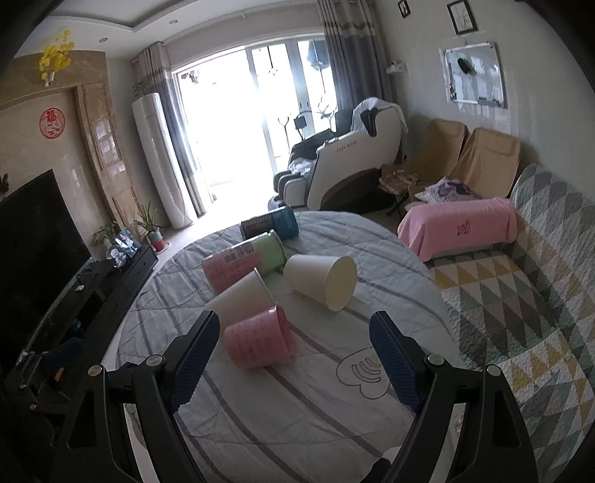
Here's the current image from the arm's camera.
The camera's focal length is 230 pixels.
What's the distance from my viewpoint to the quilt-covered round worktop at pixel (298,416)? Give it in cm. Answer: about 18.9 centimeters
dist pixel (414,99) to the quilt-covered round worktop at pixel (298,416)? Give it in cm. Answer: about 255.9 centimeters
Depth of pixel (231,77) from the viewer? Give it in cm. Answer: about 243.0 centimeters
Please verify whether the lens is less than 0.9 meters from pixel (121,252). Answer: no
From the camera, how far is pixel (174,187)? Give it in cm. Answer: about 235.0 centimeters
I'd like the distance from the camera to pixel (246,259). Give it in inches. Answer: about 13.9 inches
